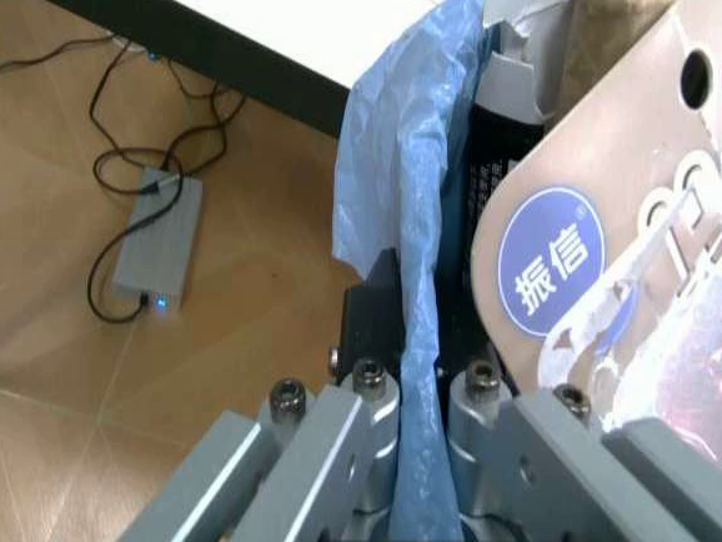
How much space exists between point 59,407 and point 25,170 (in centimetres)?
44.3

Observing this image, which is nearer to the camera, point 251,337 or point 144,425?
point 144,425

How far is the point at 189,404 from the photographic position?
34.24 inches

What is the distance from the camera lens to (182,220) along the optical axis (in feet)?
3.23

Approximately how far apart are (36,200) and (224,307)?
0.45 meters

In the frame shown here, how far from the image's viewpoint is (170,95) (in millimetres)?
1157

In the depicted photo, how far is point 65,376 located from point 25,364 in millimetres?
71

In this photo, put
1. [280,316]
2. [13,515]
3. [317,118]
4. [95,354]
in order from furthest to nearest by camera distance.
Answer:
[280,316] > [95,354] > [13,515] > [317,118]

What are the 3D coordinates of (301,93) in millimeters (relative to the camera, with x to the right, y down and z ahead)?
(-34, -77, 235)

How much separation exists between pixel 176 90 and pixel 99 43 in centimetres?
22.2

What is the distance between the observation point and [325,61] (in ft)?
0.72

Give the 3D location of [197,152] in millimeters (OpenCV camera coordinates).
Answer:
(-441, -240, 1115)

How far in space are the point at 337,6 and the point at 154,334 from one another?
824 mm

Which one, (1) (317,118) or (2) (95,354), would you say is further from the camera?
(2) (95,354)

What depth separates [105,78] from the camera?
3.631ft

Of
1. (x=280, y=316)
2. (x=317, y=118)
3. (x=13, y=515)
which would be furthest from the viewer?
(x=280, y=316)

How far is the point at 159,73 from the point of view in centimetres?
117.3

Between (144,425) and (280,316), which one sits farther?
(280,316)

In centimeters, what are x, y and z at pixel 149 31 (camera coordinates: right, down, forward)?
(-12.0, -10.2, 23.3)

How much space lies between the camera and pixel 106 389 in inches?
32.70

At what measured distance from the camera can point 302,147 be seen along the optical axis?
48.82 inches

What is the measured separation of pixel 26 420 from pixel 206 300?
0.36 meters

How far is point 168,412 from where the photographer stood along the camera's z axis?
85.0 cm
